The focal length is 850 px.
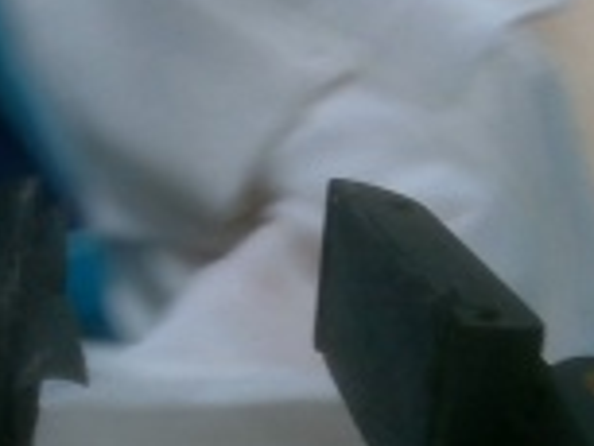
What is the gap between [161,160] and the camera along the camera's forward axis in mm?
249

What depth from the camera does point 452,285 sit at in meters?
0.08

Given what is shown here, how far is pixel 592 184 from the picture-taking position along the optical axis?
0.28 m

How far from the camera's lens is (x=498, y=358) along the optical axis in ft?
0.25

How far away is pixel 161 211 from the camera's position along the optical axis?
0.25 meters

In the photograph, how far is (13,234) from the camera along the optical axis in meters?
0.08

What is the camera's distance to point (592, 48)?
1.033ft
